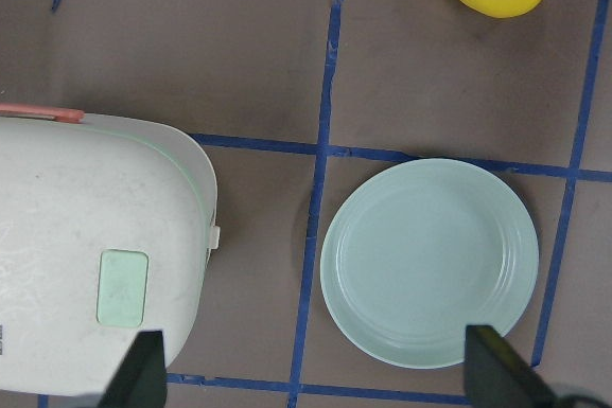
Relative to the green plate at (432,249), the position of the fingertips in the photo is lower.
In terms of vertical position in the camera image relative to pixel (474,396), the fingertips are further up.
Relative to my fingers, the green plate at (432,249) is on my right.
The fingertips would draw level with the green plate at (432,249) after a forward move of 30.0 cm.
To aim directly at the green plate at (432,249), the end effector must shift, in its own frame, down.
